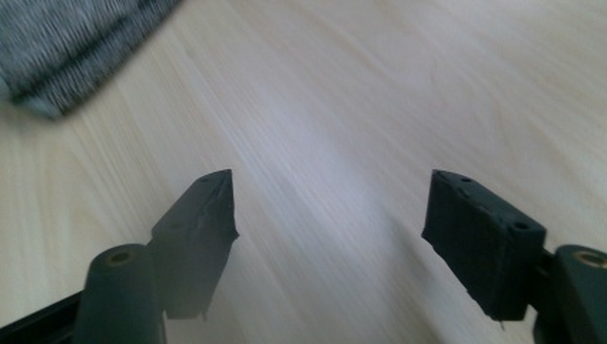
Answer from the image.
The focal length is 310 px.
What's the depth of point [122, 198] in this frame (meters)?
It's 0.133 m away.
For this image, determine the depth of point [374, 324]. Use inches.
Approximately 4.2 in.
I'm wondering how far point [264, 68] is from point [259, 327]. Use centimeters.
About 12.4 cm apart.
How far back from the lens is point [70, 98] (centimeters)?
It's about 15.2 cm away.
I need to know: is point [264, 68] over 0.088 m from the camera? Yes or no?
Yes.
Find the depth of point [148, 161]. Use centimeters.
It's about 14.1 cm away.
